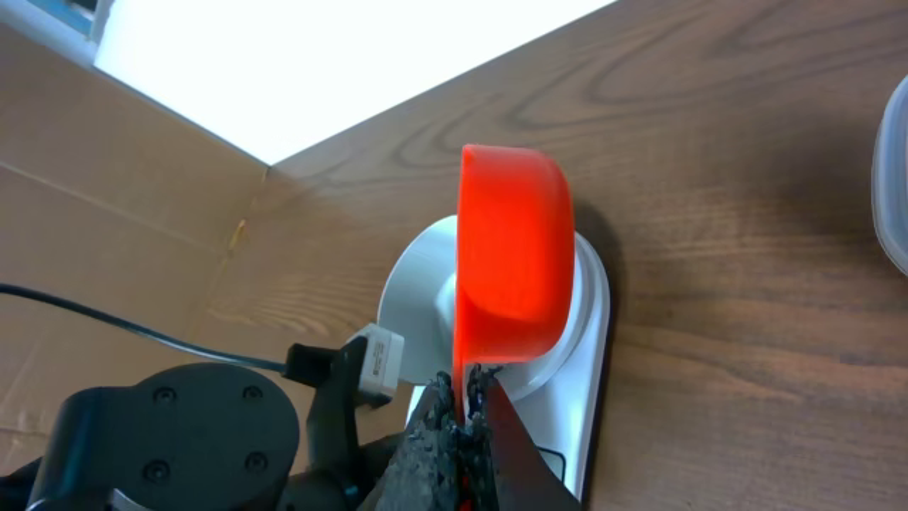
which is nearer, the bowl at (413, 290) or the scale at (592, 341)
The scale.
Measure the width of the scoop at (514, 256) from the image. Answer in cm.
2.5 cm.
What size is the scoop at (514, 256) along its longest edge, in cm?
4.7 cm.
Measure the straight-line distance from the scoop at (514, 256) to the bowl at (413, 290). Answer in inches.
10.5 in.
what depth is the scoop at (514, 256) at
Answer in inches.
3.6 in.
